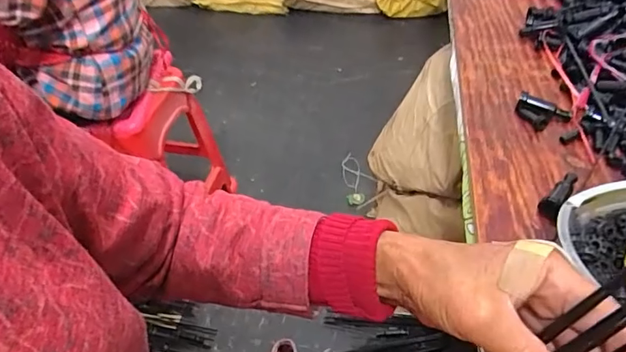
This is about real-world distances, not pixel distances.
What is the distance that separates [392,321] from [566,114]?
2.456 ft

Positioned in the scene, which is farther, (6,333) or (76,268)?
(76,268)

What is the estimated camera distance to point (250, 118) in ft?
6.749

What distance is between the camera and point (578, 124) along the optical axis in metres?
0.599

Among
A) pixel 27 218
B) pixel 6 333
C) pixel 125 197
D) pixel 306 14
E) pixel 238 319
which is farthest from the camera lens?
pixel 306 14

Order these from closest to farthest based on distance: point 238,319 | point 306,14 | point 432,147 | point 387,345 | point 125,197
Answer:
point 125,197 < point 432,147 < point 387,345 < point 238,319 < point 306,14

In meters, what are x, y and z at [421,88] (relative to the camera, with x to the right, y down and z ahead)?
(0.249, -0.200, 1.097)

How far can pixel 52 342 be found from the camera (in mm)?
192

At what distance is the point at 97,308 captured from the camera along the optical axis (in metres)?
0.222

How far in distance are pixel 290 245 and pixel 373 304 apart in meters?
0.068

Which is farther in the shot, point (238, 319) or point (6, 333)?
point (238, 319)

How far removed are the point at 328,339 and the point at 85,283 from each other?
110.6 centimetres

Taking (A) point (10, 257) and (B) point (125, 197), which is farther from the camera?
(B) point (125, 197)

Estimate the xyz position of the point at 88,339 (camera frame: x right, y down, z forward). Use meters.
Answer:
(-0.098, 0.071, 0.208)

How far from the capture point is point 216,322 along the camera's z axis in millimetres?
1306

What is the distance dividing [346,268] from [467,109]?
1.399 ft

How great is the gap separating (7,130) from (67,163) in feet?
0.139

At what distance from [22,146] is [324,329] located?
1.144 meters

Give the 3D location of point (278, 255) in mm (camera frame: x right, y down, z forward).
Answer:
(-24, 55, 329)

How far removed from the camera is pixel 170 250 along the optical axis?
0.348m

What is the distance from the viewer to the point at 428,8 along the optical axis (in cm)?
270.2

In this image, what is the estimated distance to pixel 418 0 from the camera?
106.85 inches

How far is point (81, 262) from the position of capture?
0.225 meters
